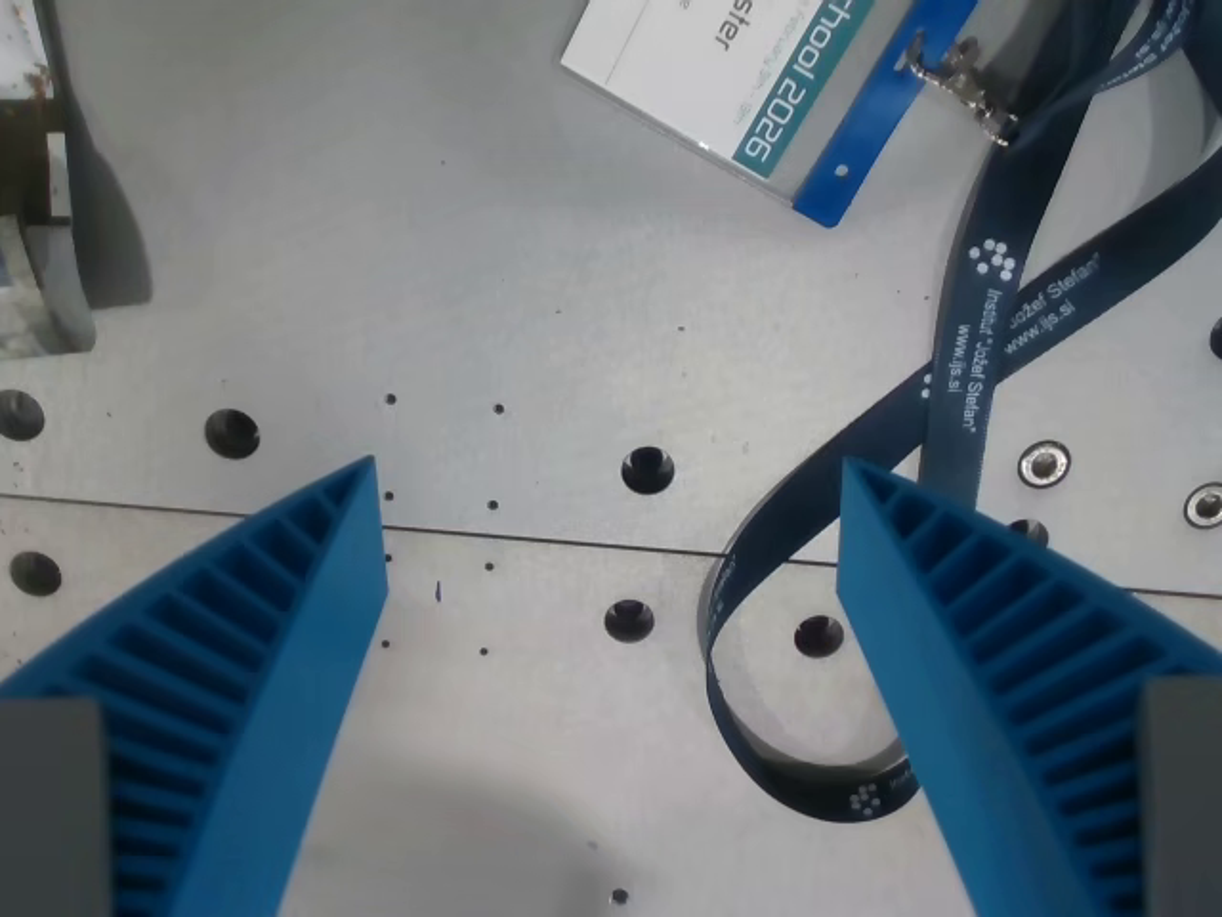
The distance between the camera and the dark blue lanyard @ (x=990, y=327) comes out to 0.368 m.
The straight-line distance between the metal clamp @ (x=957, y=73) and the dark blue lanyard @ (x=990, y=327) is 0.079 m.
